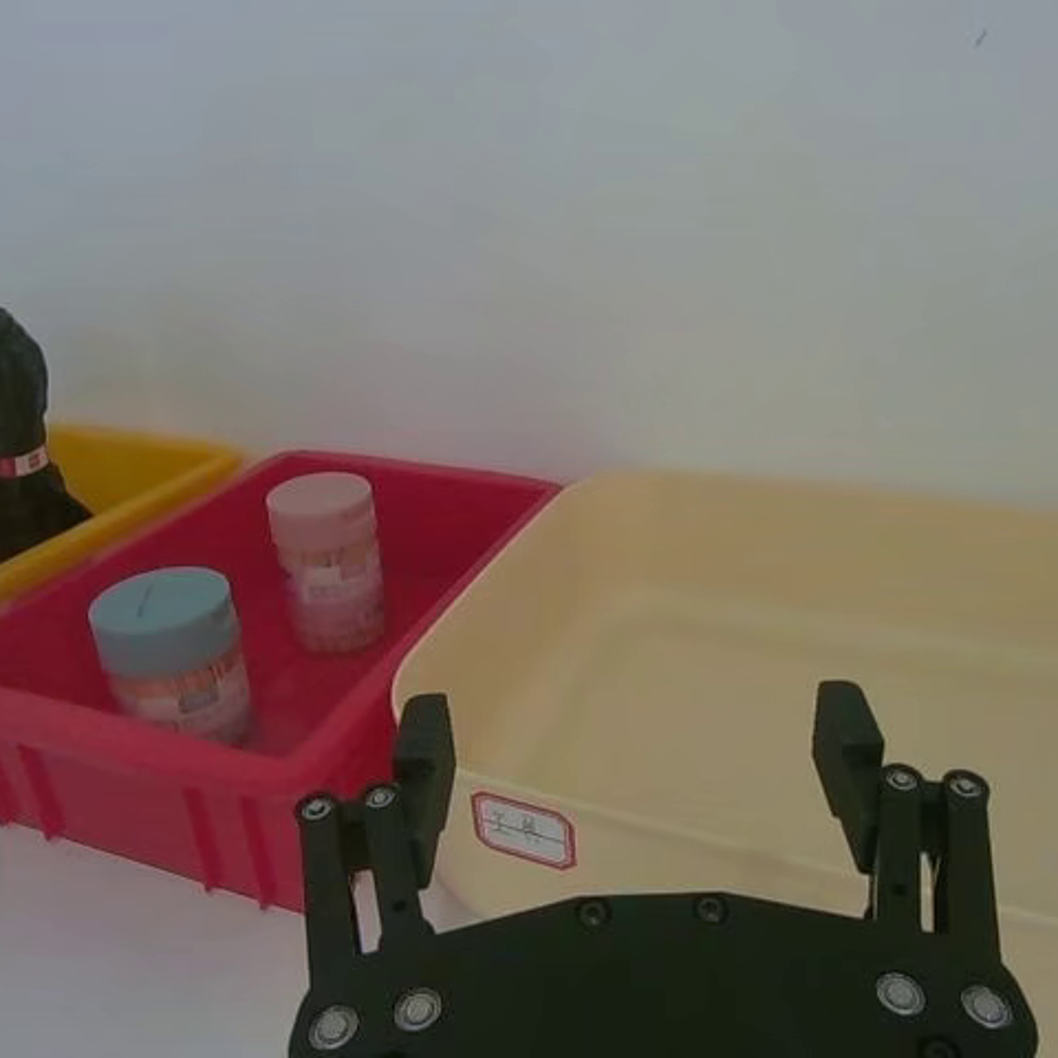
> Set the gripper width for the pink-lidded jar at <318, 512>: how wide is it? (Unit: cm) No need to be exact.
Around 4 centimetres
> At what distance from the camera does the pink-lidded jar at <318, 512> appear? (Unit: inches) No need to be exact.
Around 16 inches
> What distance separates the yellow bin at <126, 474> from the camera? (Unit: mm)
Around 529 millimetres
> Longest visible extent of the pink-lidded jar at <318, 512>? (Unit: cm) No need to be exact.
Around 9 centimetres
